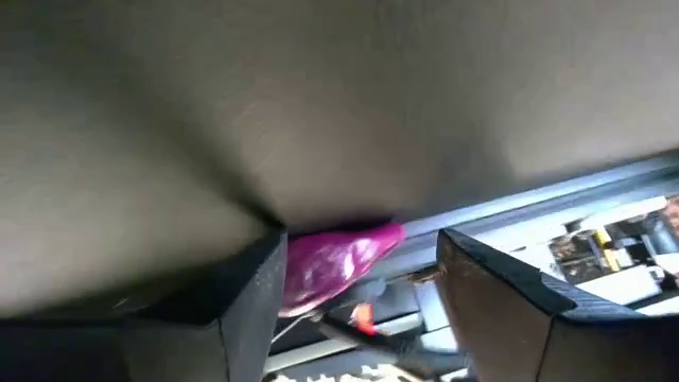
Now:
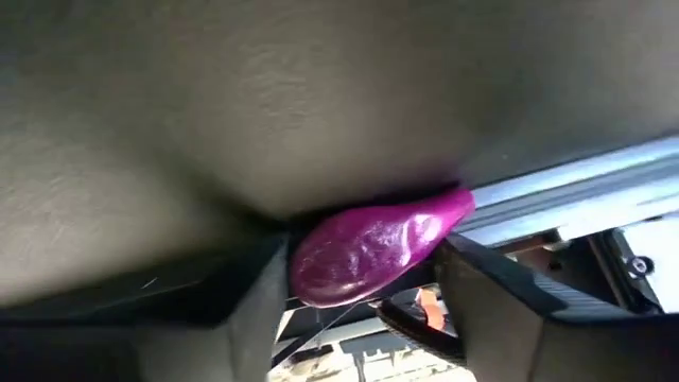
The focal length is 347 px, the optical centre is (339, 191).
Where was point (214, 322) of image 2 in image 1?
on the gripper
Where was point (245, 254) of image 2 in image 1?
on the gripper
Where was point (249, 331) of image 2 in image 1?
on the gripper
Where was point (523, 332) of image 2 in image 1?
on the gripper
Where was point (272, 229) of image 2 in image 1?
on the gripper
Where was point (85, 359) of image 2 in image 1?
on the gripper
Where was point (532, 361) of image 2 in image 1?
on the gripper
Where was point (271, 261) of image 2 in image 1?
on the gripper
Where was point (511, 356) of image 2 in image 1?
on the gripper
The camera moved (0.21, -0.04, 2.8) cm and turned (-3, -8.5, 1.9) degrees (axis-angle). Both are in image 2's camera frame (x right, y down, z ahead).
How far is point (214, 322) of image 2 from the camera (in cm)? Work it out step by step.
Same point in image 1: it moves with the camera, so can't triangulate
Depth by eye ≈ 5.7 cm
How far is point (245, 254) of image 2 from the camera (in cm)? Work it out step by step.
Same point in image 1: it moves with the camera, so can't triangulate
Depth by eye ≈ 8.5 cm
